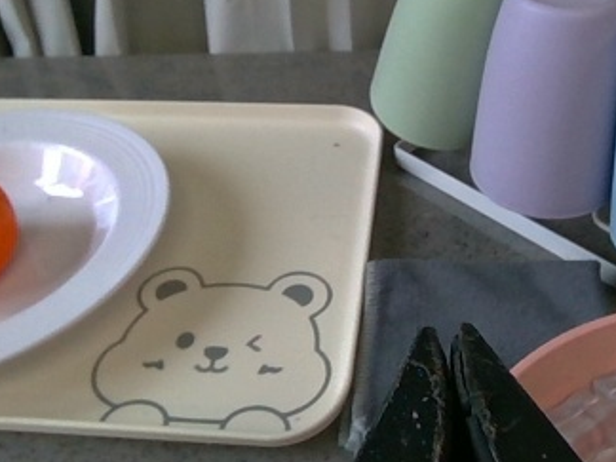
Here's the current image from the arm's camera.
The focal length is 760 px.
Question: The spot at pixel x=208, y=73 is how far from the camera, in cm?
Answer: 60.9

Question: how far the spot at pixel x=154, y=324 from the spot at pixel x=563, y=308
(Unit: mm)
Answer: 205

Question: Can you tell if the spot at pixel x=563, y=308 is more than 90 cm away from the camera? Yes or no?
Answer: no

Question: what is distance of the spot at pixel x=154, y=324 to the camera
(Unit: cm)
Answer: 40.0

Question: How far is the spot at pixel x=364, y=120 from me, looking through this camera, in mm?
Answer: 518

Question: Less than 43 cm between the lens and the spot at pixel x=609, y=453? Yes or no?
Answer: yes

